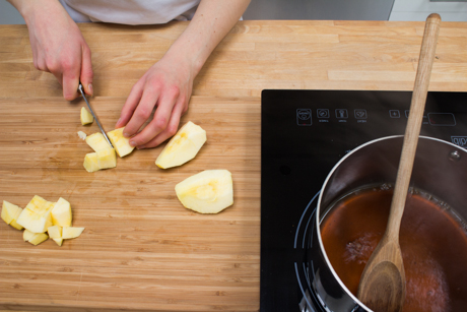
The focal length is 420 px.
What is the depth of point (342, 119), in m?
0.581
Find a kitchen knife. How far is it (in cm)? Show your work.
Position in the image: (93, 114)
Opposite edges: (79, 83), (113, 147)
Apparent size = √((113 − 79)² + (147 − 83)²) = 72 px
Physical size ≈ 10.8 cm
Depth = focal length × physical size ÷ apparent size = 420 × 10.8 ÷ 72 = 63.0 cm
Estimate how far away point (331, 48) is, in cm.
69.6
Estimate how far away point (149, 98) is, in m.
0.584
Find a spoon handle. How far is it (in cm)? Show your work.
Position in the image: (414, 123)
Opposite edges: (392, 235), (435, 13)
Apparent size = √((435 − 392)² + (235 − 13)²) = 226 px
Physical size ≈ 22.4 cm
Depth = focal length × physical size ÷ apparent size = 420 × 22.4 ÷ 226 = 41.6 cm
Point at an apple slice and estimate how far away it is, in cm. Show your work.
Position in the image: (206, 191)
Opposite edges: (177, 195), (232, 187)
Apparent size = √((232 − 177)² + (195 − 187)²) = 56 px
Physical size ≈ 7.3 cm
Depth = focal length × physical size ÷ apparent size = 420 × 7.3 ÷ 56 = 54.8 cm
